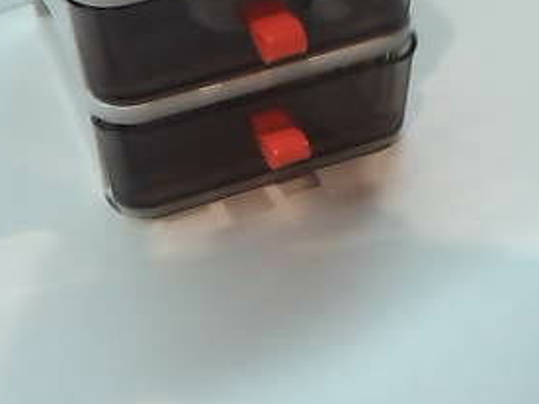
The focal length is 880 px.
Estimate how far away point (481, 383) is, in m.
0.291
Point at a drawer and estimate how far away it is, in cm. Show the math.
Location: (184, 161)
Endpoints: (104, 173), (404, 93)
Apparent size = √((404 − 104)² + (173 − 93)²) = 310 px
True size ≈ 12.6 cm
Depth = focal length × true size / apparent size = 880 × 12.6 / 310 = 35.8 cm
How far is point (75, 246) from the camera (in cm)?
34.3
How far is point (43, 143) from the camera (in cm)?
39.0
